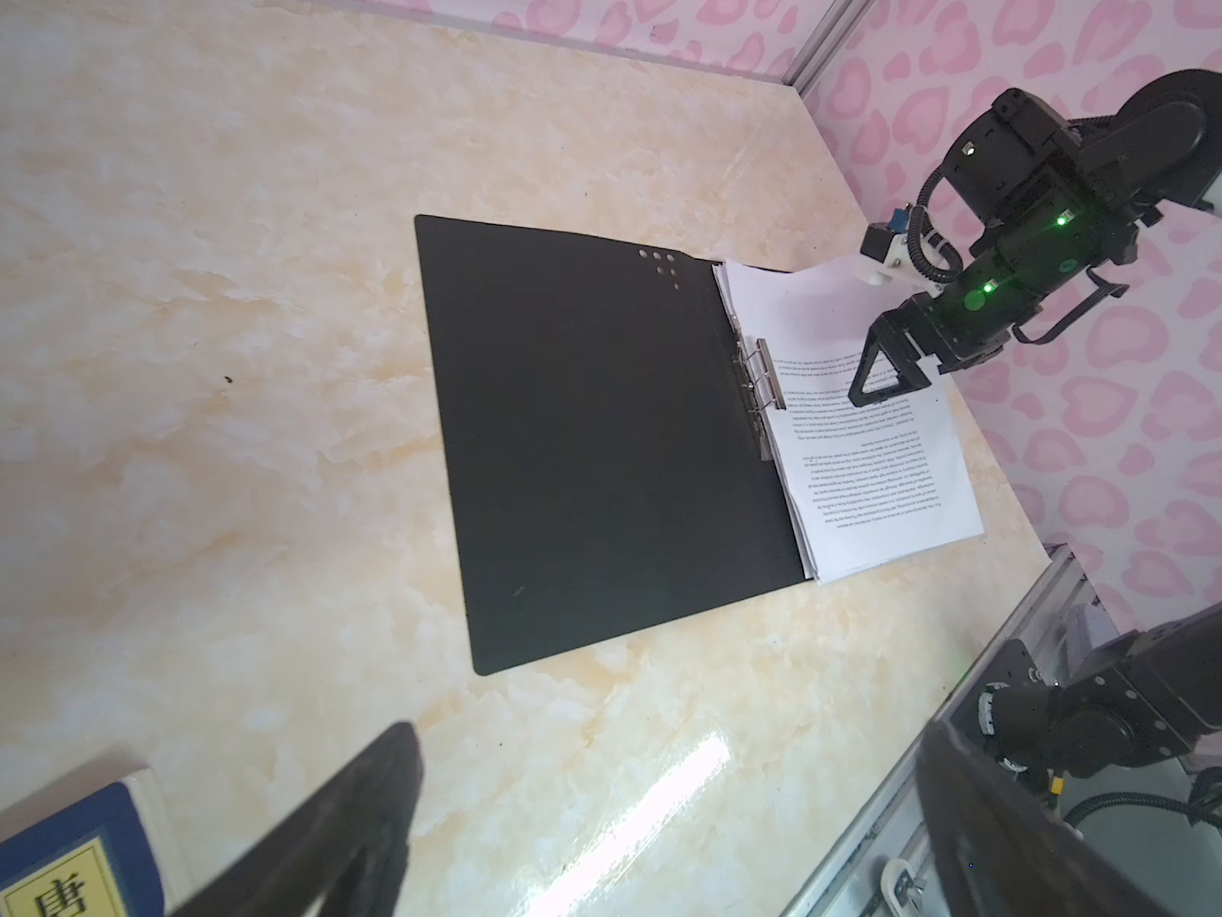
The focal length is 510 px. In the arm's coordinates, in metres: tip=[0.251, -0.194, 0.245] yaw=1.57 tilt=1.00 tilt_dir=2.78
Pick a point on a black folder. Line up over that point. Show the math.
Black folder: pixel (614, 485)
Going straight down, the gripper lands at: (453, 731)
Error right in the picture ≈ 0.089 m
Error up in the picture ≈ 0.150 m
Picture right, in the arm's axes = (cos(yaw), sin(yaw)) = (cos(1.57), sin(1.57)) = (0.001, 1.000)
Picture up, in the arm's axes = (-sin(yaw), cos(yaw)) = (-1.000, 0.001)
Move = error right * picture right + error up * picture up = 0.089 * (0.001, 1.000) + 0.150 * (-1.000, 0.001) = (-0.150, 0.089) m
New position = tip + move = (0.251, -0.194) + (-0.150, 0.089) = (0.101, -0.105) m
Length of the move = sqrt((-0.150)^2 + 0.089^2) = 0.174 m
Already lined up (within 0.02 m)? 0.174 >= 0.02, so no
